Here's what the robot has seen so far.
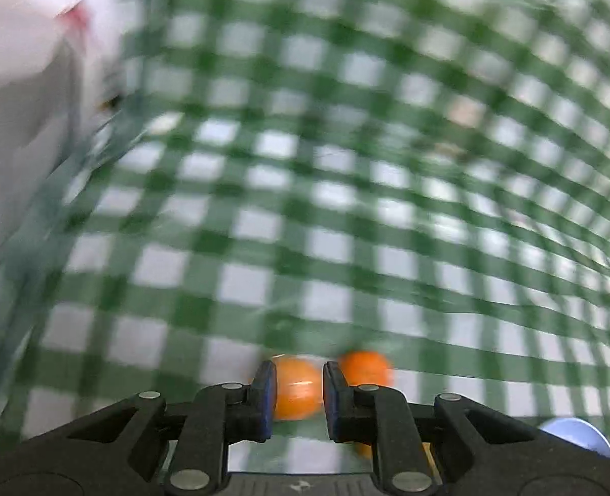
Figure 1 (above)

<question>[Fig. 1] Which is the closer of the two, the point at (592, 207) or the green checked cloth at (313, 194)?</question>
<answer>green checked cloth at (313, 194)</answer>
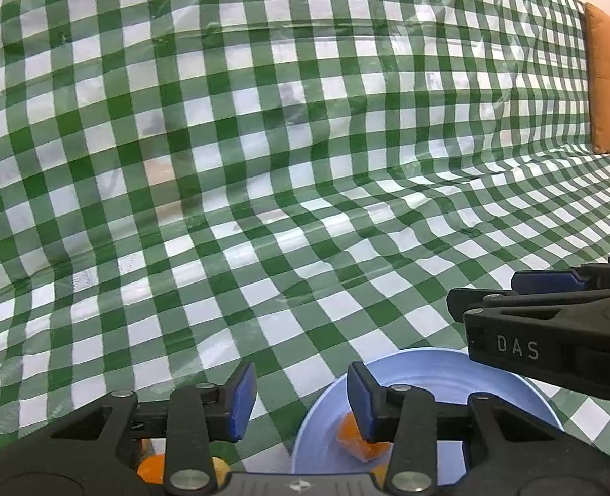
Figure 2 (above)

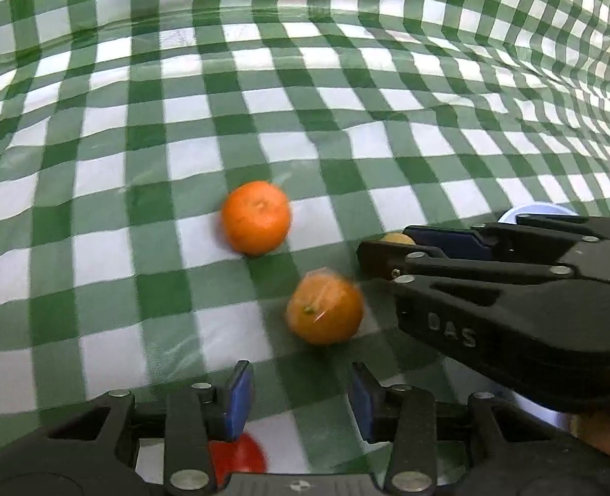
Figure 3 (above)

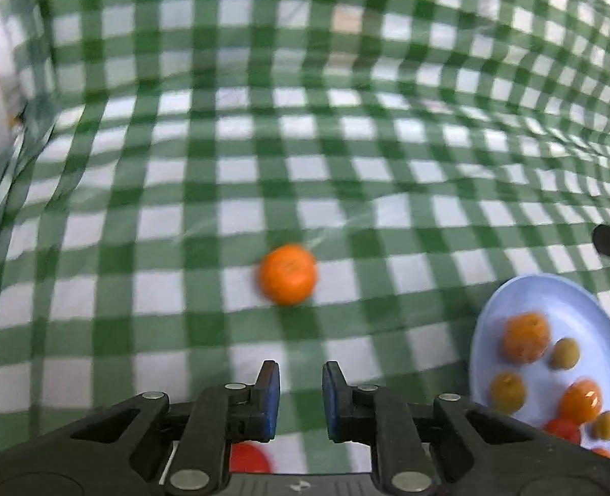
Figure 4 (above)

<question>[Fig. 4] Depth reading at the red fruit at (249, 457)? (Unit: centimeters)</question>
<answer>17.2</answer>
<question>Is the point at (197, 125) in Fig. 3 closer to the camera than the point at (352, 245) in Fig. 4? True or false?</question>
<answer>true</answer>
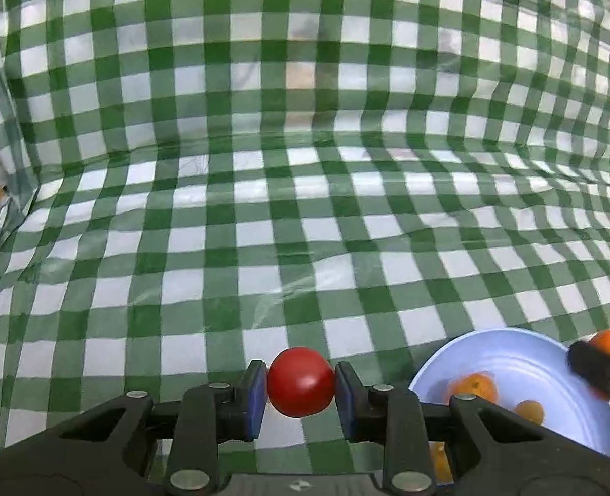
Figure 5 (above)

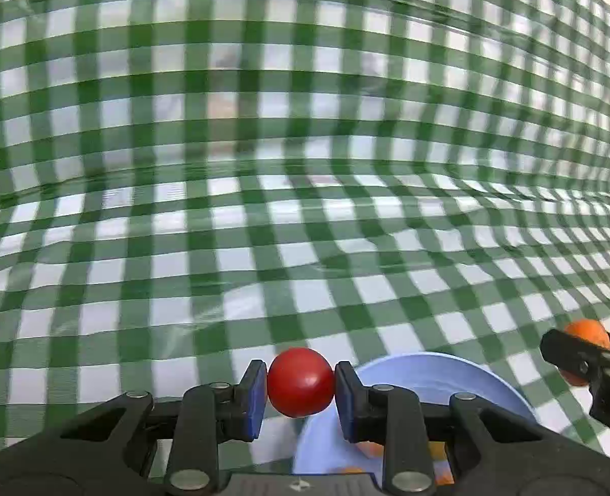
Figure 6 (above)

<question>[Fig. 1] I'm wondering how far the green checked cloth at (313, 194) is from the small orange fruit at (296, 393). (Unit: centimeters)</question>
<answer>19.6</answer>
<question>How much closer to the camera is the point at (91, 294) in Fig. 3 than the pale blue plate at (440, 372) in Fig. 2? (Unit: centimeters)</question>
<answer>10.6</answer>
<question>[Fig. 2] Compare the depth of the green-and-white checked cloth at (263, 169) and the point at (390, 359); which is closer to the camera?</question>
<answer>point at (390, 359)</answer>
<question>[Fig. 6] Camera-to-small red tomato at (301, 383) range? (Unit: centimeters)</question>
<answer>13.9</answer>
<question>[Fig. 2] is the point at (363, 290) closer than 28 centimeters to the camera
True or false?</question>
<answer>false</answer>
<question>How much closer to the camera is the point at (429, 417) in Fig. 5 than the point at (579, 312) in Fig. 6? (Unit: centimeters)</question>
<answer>27.6</answer>
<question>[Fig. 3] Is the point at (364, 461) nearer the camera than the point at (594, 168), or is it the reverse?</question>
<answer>point at (364, 461)</answer>
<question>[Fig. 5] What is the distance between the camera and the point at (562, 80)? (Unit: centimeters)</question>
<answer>43.2</answer>
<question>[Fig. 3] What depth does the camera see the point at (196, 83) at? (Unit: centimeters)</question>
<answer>27.5</answer>
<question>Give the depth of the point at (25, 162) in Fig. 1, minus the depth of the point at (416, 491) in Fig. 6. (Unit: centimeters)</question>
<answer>15.8</answer>
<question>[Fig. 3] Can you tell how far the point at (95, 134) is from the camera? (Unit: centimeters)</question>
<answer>22.6</answer>
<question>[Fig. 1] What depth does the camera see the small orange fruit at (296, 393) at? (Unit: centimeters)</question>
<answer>20.1</answer>
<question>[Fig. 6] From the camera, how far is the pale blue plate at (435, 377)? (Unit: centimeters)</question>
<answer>27.0</answer>
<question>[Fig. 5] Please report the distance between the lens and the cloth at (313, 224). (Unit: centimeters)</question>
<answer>35.9</answer>
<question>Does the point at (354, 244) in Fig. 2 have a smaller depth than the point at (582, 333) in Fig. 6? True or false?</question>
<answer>false</answer>
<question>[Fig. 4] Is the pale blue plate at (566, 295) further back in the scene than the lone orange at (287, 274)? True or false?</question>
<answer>true</answer>
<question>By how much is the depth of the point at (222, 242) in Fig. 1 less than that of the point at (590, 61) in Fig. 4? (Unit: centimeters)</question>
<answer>14.1</answer>
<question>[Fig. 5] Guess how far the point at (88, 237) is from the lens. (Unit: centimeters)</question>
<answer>32.1</answer>
